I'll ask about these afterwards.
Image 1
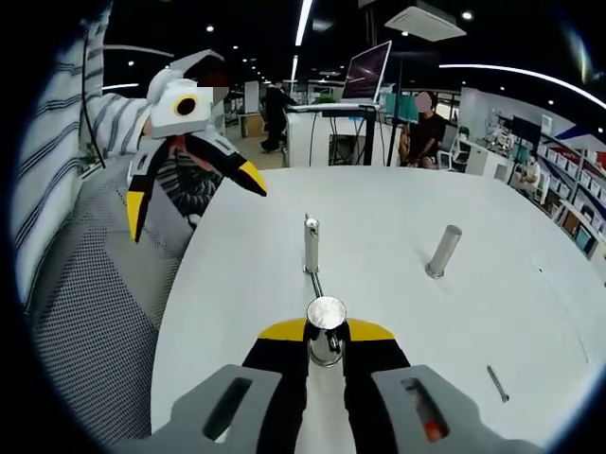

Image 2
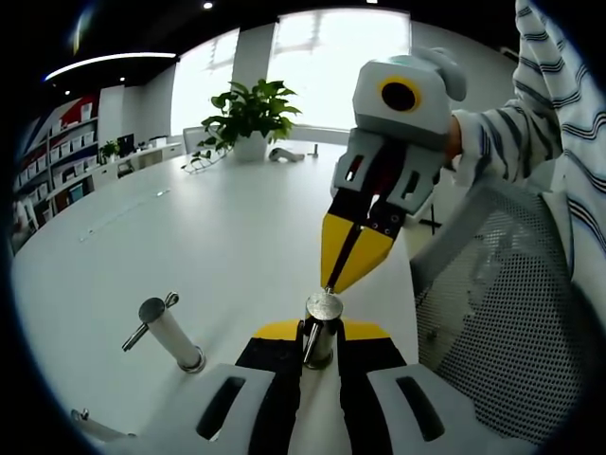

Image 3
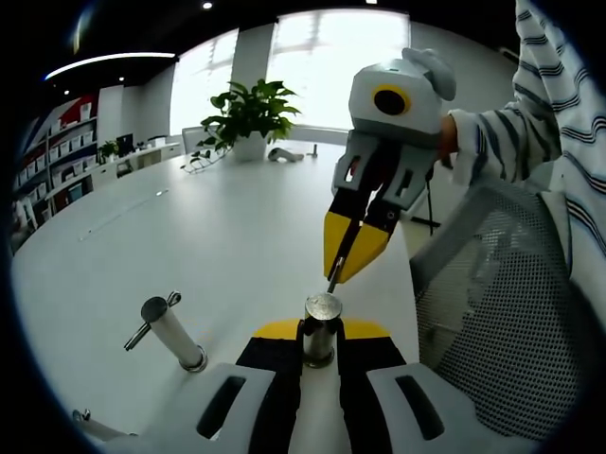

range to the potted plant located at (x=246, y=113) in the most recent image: 653 millimetres
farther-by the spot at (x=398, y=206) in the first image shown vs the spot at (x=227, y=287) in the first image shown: 156 millimetres
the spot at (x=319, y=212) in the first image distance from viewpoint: 322 millimetres
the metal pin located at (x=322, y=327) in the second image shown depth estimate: 96 millimetres
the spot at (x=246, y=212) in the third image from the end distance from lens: 320 millimetres
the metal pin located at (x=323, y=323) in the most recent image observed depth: 94 millimetres
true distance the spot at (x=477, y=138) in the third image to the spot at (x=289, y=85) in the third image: 2608 millimetres
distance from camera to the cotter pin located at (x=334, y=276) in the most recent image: 139 millimetres
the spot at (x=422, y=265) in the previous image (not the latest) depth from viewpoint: 236 millimetres
